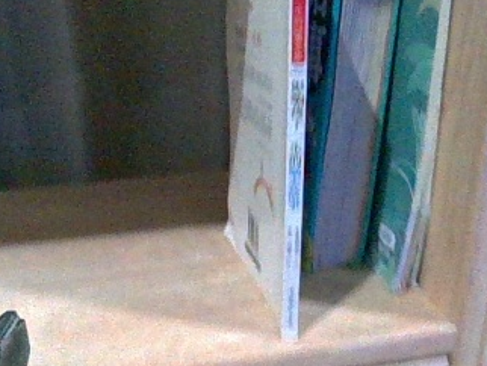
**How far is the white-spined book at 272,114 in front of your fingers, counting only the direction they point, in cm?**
Around 19.7 cm forward.

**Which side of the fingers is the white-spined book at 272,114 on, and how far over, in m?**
0.020 m to the right, roughly.

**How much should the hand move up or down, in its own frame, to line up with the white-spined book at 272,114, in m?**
Move the gripper 0.035 m down.

